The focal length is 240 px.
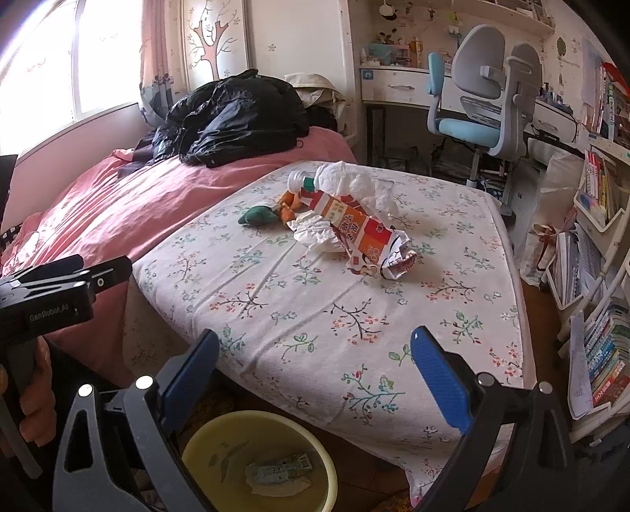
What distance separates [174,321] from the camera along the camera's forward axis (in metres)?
0.243

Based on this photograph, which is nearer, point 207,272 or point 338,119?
point 207,272

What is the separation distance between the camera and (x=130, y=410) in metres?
0.047

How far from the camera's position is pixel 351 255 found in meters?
0.249

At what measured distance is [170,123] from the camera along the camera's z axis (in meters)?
0.791

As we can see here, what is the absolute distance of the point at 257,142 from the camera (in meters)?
0.561

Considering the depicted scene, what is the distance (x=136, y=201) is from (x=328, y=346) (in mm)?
476

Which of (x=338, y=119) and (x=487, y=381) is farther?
(x=338, y=119)

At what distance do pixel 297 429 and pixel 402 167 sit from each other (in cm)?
148.1

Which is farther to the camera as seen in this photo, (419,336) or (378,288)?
(378,288)

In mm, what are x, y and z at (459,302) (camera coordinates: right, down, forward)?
(141, 37, 204)

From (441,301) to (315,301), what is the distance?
0.404 feet

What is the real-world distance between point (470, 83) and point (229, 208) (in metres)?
0.867

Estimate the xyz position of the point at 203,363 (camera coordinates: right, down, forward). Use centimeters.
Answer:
(-4.7, 4.2, 8.8)

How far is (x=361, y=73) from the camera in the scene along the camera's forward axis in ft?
3.085

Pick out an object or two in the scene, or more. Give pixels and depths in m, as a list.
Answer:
- white bottle (301, 180): 0.351 m
- crumpled carton (362, 236): 0.254 m
- yellow bin (260, 465): 0.363 m
- plush carrot toy (272, 213): 0.336 m
- floral mattress (354, 323): 0.202 m

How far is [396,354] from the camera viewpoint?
171mm

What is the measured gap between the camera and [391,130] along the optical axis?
4.850ft
